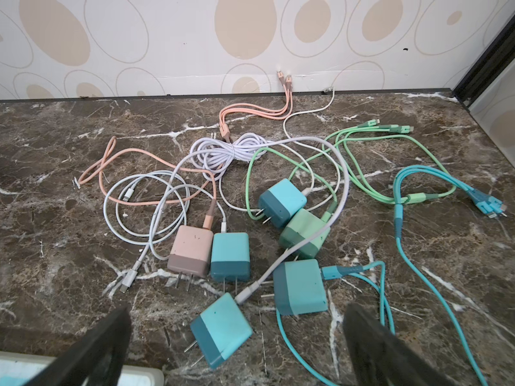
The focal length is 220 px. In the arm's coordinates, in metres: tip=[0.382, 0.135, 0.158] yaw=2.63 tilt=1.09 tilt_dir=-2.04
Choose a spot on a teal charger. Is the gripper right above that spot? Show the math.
Teal charger: pixel (229, 267)
Spot straight below the gripper: (243, 337)
Offset right in the picture: about -0.013 m
Offset up in the picture: about 0.057 m
Picture right, in the arm's axes = (cos(yaw), sin(yaw)) = (cos(2.63), sin(2.63)) = (-0.872, 0.490)
Picture up, in the arm's axes = (-sin(yaw), cos(yaw)) = (-0.490, -0.872)
Move = offset right * picture right + offset up * picture up = -0.013 * (-0.872, 0.490) + 0.057 * (-0.490, -0.872) = (-0.017, -0.056) m
New position = tip + move = (0.382, 0.135) + (-0.017, -0.056) = (0.365, 0.079) m
Length of the move = sqrt((-0.017)^2 + (-0.056)^2) = 0.059 m
Lined up (within 0.02 m)? 0.059 >= 0.02, so no
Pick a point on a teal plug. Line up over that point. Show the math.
Teal plug: pixel (299, 284)
Spot straight below the gripper: (243, 337)
Offset right in the picture: about 0.053 m
Offset up in the picture: about 0.039 m
Picture right, in the arm's axes = (cos(yaw), sin(yaw)) = (cos(2.63), sin(2.63)) = (-0.872, 0.490)
Picture up, in the arm's axes = (-sin(yaw), cos(yaw)) = (-0.490, -0.872)
Move = offset right * picture right + offset up * picture up = 0.053 * (-0.872, 0.490) + 0.039 * (-0.490, -0.872) = (-0.065, -0.008) m
New position = tip + move = (0.382, 0.135) + (-0.065, -0.008) = (0.317, 0.127) m
Length of the move = sqrt((-0.065)^2 + (-0.008)^2) = 0.065 m
Lined up already (within 0.02 m)? 0.065 >= 0.02, so no
